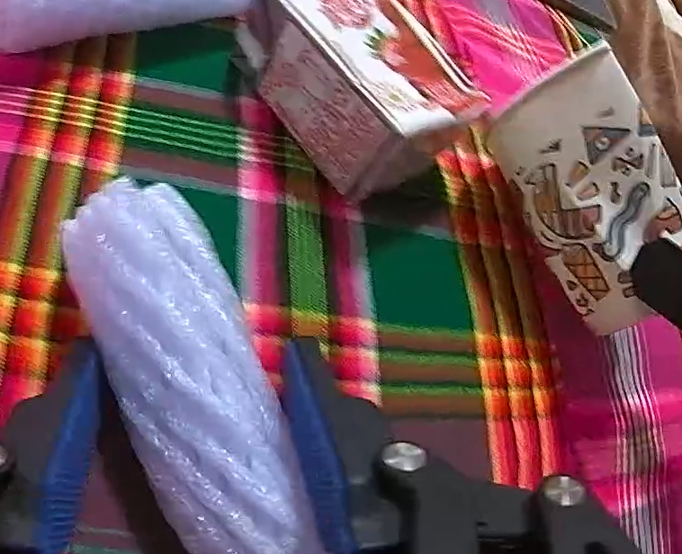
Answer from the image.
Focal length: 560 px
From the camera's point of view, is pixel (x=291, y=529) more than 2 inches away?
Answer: yes
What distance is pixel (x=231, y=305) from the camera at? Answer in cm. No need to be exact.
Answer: Its depth is about 12 centimeters.
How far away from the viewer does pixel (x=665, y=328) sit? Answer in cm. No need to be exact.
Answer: Roughly 22 centimeters.
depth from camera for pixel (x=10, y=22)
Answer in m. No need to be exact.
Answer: Maybe 0.13 meters.
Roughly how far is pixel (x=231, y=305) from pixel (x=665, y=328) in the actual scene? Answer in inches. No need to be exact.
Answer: About 8 inches, straight-line.
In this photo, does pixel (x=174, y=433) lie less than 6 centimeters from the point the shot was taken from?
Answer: no
